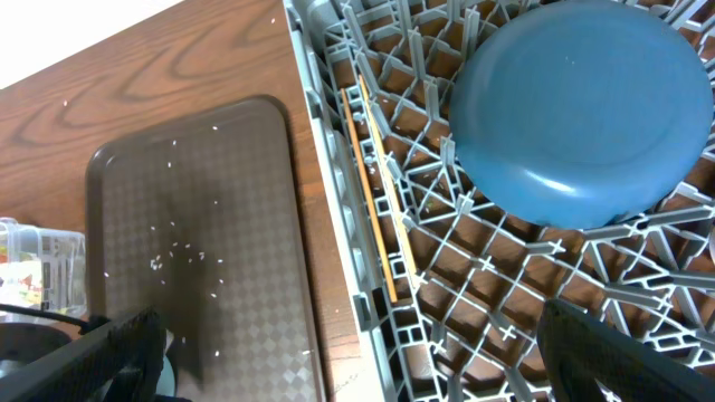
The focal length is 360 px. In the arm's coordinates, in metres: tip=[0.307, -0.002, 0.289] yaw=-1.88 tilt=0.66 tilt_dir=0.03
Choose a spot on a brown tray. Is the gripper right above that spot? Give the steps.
Brown tray: at (202, 211)
Where the gripper would land: (424, 285)
Offset right in the picture ≈ -0.271 m
Offset up in the picture ≈ 0.083 m
Picture right, in the arm's axes = (cos(yaw), sin(yaw)) = (cos(-1.88), sin(-1.88)) = (-0.304, -0.953)
Picture up, in the arm's axes = (-sin(yaw), cos(yaw)) = (0.953, -0.304)
Move = offset right × picture right + offset up × picture up = -0.271 × (-0.304, -0.953) + 0.083 × (0.953, -0.304) = (0.161, 0.233) m
New position = tip + move = (0.307, -0.002) + (0.161, 0.233) = (0.468, 0.231) m
Length of the move = √(0.161² + 0.233²) = 0.283 m
Lined up (within 0.02 m)? 0.283 ≥ 0.02, so no
